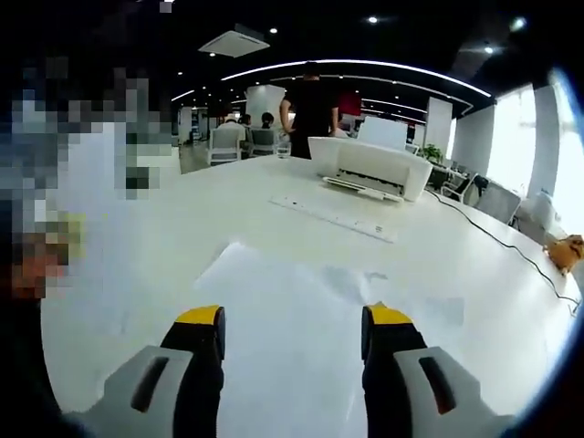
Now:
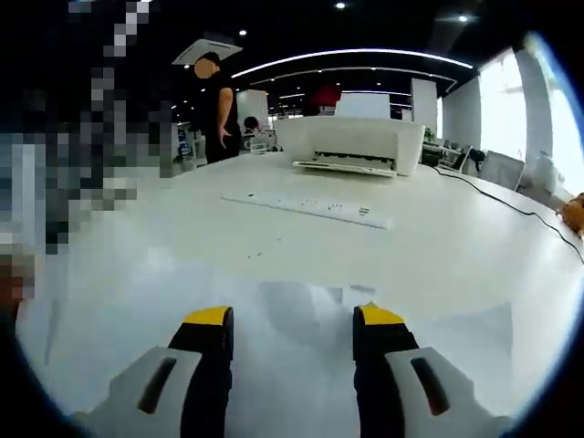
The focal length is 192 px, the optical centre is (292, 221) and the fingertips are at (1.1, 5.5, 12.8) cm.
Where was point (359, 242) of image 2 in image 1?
[372, 250]
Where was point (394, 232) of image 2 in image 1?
[398, 247]
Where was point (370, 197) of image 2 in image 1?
[381, 216]
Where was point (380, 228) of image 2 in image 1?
[387, 243]
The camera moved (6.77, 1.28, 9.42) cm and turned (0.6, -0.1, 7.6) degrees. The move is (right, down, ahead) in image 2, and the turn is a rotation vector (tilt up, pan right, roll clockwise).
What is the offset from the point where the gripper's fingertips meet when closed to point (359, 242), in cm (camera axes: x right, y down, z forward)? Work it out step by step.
Same point in image 1: (372, 250)
Lens distortion: too large to triangulate
Depth ≈ 19.6 cm
Right of the camera ≈ 7.1 cm
Down from the camera ≈ 2.2 cm
Offset = (right, down, depth) − fingertips = (7.1, 2.2, 19.6) − (1.1, 5.5, 12.8) = (6.0, -3.3, 6.8) cm
Is that point where the fingertips would close? no
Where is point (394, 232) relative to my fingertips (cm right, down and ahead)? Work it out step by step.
Same point in image 1: (398, 247)
Lens distortion: too large to triangulate
Depth ≈ 20.8 cm
Right of the camera ≈ 12.2 cm
Down from the camera ≈ 1.3 cm
Offset = (right, down, depth) − fingertips = (12.2, 1.3, 20.8) − (1.1, 5.5, 12.8) = (11.1, -4.2, 8.0) cm
Is that point where the fingertips would close? no
